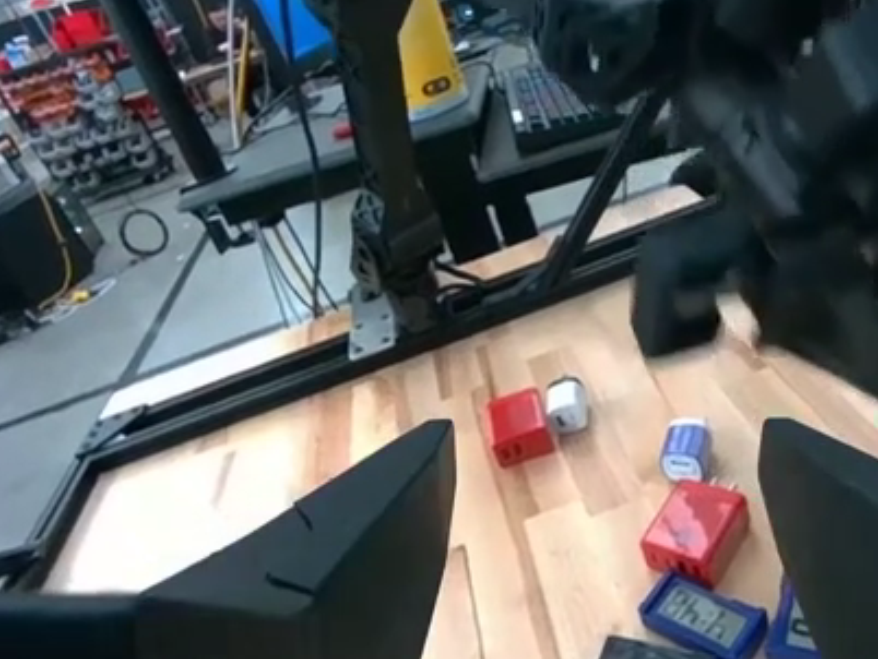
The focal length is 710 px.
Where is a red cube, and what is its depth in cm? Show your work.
Pixel: (520, 444)
Opposite edges: (491, 434), (544, 420)
Size in pixels = √((544 − 491)² + (434 − 420)²) = 55 px
True size ≈ 4.3 cm
Distance from the camera = focal length × true size ÷ size in pixels = 710 × 4.3 ÷ 55 = 55.5 cm
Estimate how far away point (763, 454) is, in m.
0.107
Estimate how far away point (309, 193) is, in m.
1.022
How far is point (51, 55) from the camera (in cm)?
490.1
